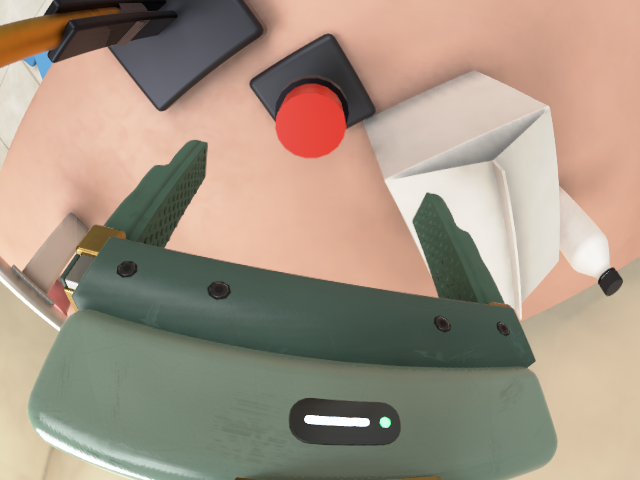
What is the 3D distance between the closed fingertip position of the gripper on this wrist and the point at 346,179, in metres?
0.22

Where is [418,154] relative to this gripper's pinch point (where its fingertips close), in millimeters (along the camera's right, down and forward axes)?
(72, -33, 60)

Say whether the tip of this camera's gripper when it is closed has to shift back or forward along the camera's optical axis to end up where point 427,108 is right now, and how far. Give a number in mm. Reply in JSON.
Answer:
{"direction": "forward", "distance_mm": 104}

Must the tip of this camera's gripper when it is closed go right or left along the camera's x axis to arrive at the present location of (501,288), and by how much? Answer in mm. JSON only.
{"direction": "right", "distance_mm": 167}

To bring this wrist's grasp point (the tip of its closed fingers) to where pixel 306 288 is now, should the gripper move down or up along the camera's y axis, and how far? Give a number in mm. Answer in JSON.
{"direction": "down", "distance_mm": 39}

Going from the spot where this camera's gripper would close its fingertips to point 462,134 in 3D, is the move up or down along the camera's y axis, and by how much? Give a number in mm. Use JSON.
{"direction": "up", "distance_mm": 47}

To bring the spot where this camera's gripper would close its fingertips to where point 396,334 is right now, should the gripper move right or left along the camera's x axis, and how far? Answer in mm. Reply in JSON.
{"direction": "right", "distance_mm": 17}

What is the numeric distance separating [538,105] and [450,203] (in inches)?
4.10

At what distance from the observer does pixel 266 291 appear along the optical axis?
6.2cm

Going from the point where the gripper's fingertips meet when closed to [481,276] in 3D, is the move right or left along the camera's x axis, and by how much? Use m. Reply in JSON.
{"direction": "right", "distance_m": 0.063}

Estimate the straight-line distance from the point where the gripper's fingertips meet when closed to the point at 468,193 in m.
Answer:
0.11

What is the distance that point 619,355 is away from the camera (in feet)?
1.46

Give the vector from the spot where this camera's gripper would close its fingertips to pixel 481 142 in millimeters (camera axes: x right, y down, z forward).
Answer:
(112, -39, 36)

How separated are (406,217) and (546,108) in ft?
0.45

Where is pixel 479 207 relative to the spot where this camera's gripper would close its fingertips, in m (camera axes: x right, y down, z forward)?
(0.112, 0.006, 0.045)

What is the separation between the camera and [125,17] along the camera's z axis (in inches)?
5.52

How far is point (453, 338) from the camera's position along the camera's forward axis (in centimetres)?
6.4

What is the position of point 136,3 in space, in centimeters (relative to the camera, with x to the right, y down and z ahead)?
(-14.0, -18.0, 15.8)

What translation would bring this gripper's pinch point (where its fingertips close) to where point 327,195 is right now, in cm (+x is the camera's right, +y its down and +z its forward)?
(1.0, -2.6, 22.6)

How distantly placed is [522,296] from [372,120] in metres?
0.23
